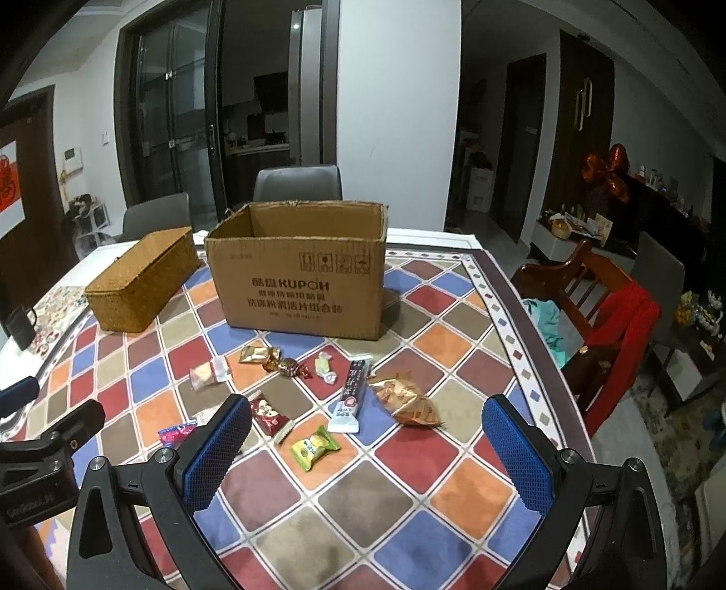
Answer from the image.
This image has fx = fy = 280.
<question>Depth check: is the open box located at 295,291 in front of the snacks located at 313,447 from the camera's point of view? (Y/N)</question>
<answer>N</answer>
<question>Tell me the distance from the viewpoint to the table located at 454,499. [meters]</question>
<answer>0.217 metres</answer>
<question>Estimate the camera's range to the surface at 302,203. [meters]</question>
<answer>0.414 metres</answer>
<question>Which one is deeper in the image, the surface at 490,489 or the surface at 324,328?</question>
<answer>The surface at 324,328</answer>
<question>Determine whether the surface at 558,160 is located at a distance greater than 1 metre from the camera. (Y/N)</question>
<answer>Y</answer>
<question>the depth at the surface at 248,120, in meters?</question>
<answer>2.885 metres</answer>
